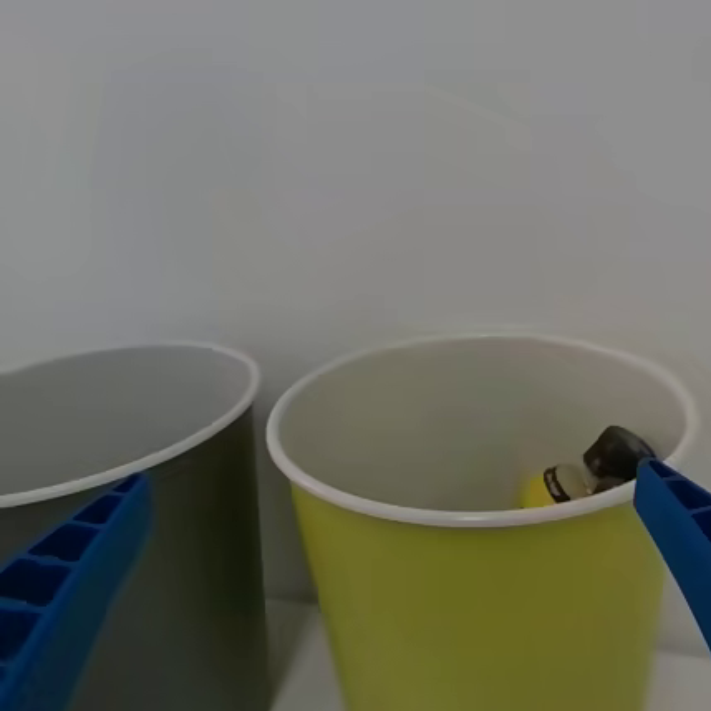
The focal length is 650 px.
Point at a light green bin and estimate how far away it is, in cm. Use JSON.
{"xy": [481, 627], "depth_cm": 25.7}
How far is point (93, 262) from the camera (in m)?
0.493
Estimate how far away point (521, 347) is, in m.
0.411
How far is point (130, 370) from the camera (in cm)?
44.7
